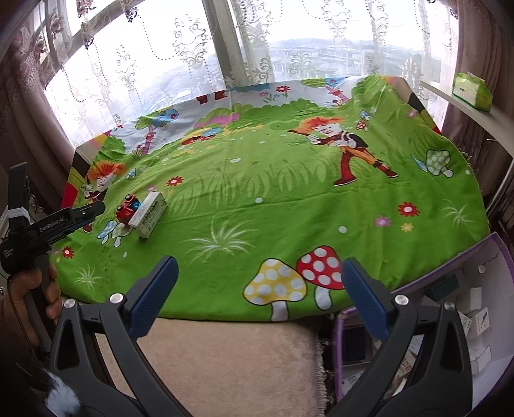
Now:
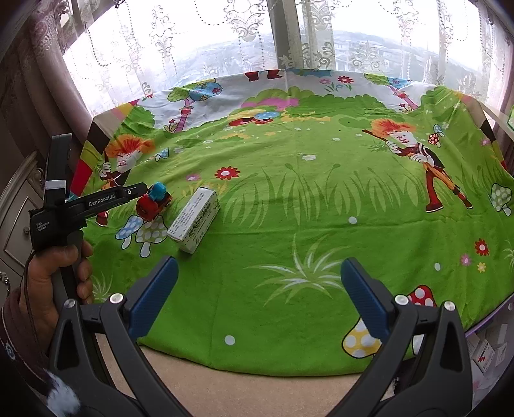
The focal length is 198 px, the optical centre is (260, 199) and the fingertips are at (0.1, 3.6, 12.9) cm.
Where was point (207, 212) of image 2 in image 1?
[155, 208]
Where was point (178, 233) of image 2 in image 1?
[135, 222]
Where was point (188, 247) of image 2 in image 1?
[143, 233]
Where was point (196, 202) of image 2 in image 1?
[147, 201]
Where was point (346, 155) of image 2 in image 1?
[266, 153]
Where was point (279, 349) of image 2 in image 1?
[196, 296]
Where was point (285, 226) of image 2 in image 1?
[208, 211]
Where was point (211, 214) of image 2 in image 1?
[160, 209]
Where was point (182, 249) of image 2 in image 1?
[141, 236]
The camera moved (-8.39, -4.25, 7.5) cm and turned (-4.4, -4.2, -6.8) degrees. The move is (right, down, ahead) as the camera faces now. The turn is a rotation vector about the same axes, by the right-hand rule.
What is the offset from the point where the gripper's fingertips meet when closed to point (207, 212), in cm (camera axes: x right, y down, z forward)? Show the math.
In image 1: (155, 208)
Lens distortion: too large to triangulate
Estimated depth ≈ 22.1 cm
Right of the camera ≈ -6.1 cm
Down from the camera ≈ 1.5 cm
From the fingertips = (right, down, depth) - fingertips = (-6.1, 1.5, 22.1) - (0.1, 3.6, 12.9) = (-6.2, -2.1, 9.2) cm
Between the fingers? no
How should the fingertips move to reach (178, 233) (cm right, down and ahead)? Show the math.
In image 1: (135, 222)
Lens distortion: significant, but it mostly cancels in the depth
Corrected for the turn = (135, 222) rotated by (4.4, 4.2, 6.8) degrees = (154, 193)
Disparity in y = 193 - 233 = -40 px
Pixels from centre = 193 - 199 = -6 px
Depth = (focal length · move down - pixels from centre · move ahead) / disparity = (198 · (-4.25) - (-6) · 7.5) / (-40) = (-841.5 - (-45)) / (-40) = -796.5 / (-40) = 19.9 cm
Right of the camera ≈ -8.8 cm
Down from the camera ≈ 3.7 cm
From the fingertips = (right, down, depth) - fingertips = (-8.8, 3.7, 19.9) - (0.1, 3.6, 12.9) = (-8.9, 0.1, 7.0) cm
Between the fingers? no
